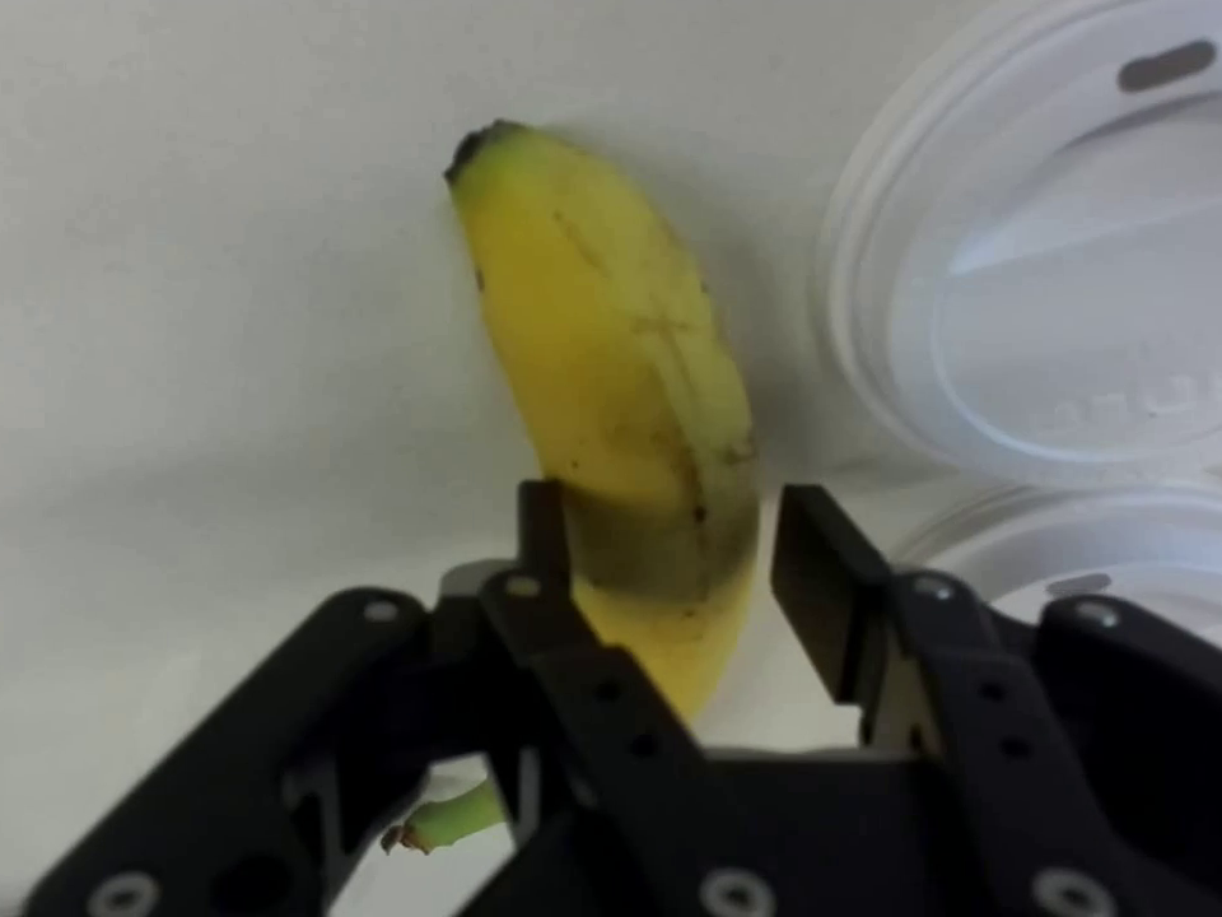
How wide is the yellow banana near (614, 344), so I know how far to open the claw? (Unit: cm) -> Around 3.7 centimetres, I'd say.
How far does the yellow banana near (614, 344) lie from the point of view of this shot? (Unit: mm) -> Somewhere near 145 millimetres.
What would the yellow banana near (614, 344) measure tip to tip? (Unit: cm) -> I'd put the yellow banana near (614, 344) at 10.6 centimetres.
